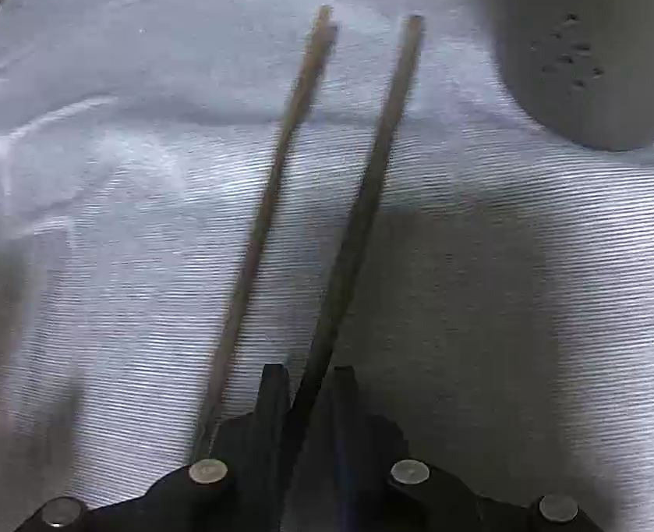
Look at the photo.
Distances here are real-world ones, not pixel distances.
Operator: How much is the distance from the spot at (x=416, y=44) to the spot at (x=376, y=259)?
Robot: 9.5 cm.
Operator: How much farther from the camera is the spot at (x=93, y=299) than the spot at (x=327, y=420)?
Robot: 3.9 cm.
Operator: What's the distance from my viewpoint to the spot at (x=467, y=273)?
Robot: 13.4 cm.
